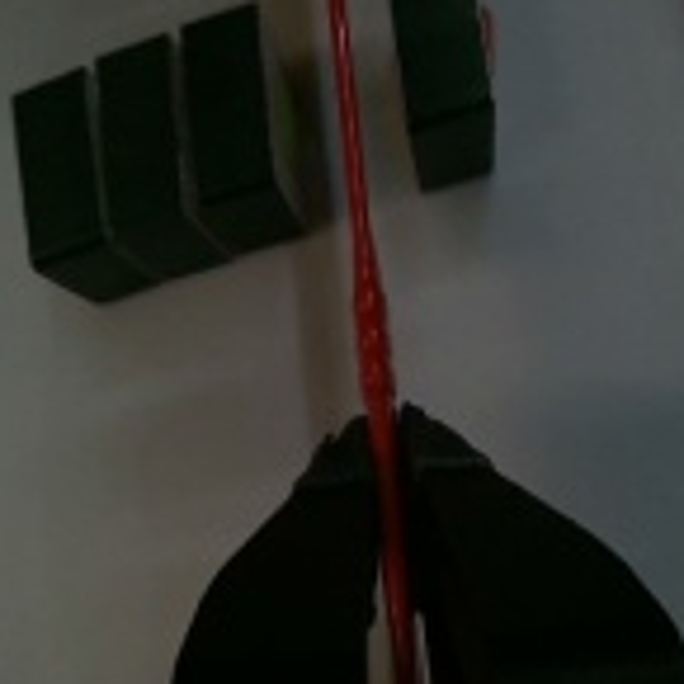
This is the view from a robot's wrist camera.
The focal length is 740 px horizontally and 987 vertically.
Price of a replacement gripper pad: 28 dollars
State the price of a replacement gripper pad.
28 dollars
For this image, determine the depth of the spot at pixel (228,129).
It's about 17.9 cm away.
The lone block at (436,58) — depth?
It's about 16.8 cm away.
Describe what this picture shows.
A dark gripper holds a red cord-like strand over a pale surface, with three dark green blocks in a row on the left and another dark block on the right.
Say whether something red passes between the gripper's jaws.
Yes
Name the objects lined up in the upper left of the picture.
Dark green blocks
